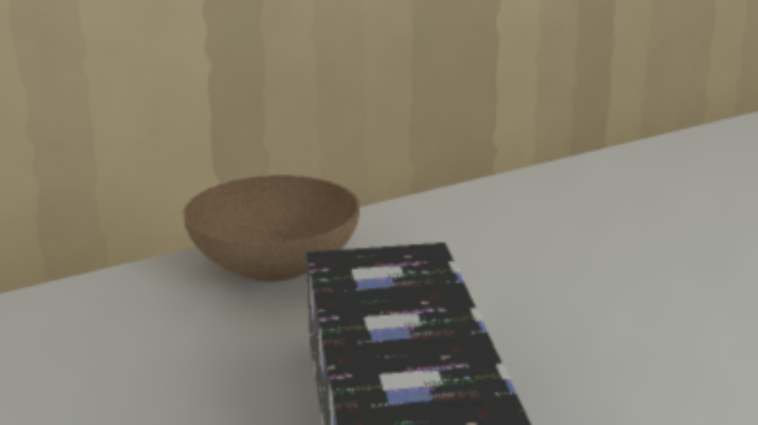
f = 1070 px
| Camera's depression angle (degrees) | 23 |
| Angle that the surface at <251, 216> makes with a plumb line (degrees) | 42 |
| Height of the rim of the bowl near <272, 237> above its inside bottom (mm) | 41 |
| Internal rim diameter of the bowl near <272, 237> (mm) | 113 |
